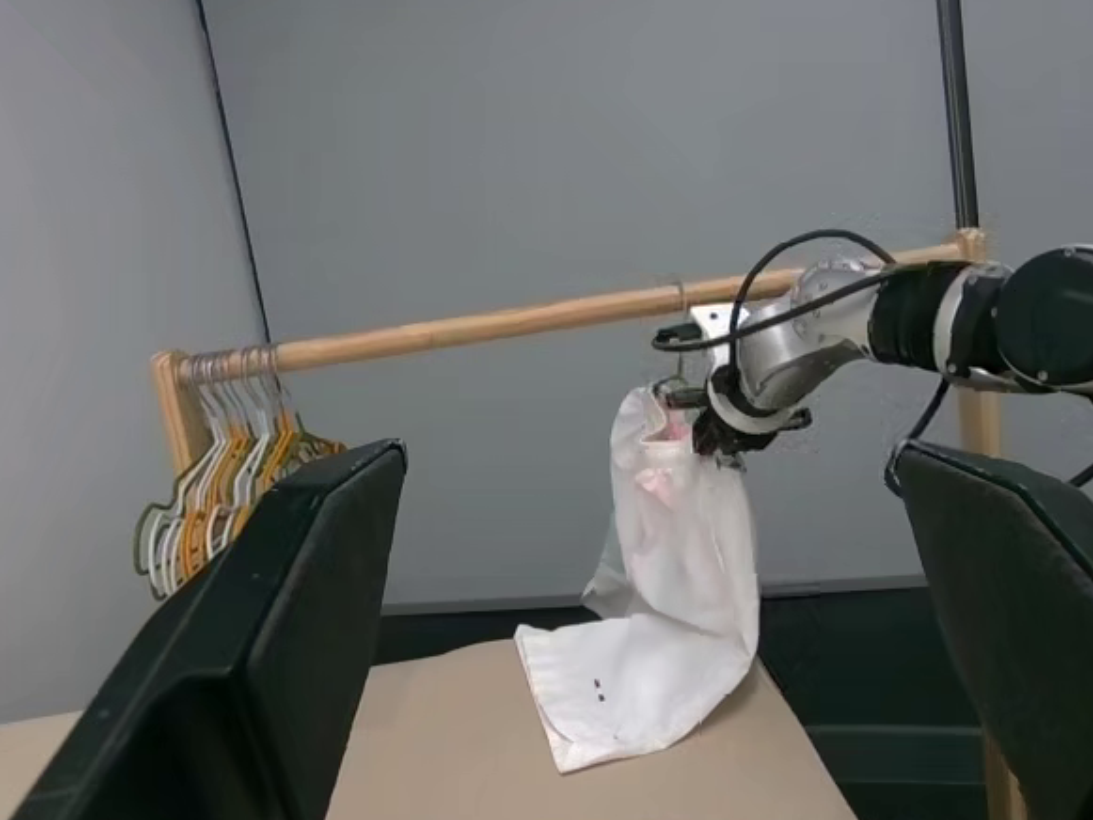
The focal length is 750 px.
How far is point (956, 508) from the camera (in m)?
0.091
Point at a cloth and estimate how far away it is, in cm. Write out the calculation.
Pixel: (623, 685)
Edges: (578, 767), (718, 465)
Apparent size = sqrt((718 - 578)^2 + (767 - 465)^2) = 333 px
Actual size: about 26.3 cm
Distance from the camera = focal length * actual size / apparent size = 750 * 26.3 / 333 = 59.2 cm
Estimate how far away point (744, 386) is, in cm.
54.8
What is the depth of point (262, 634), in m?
0.062
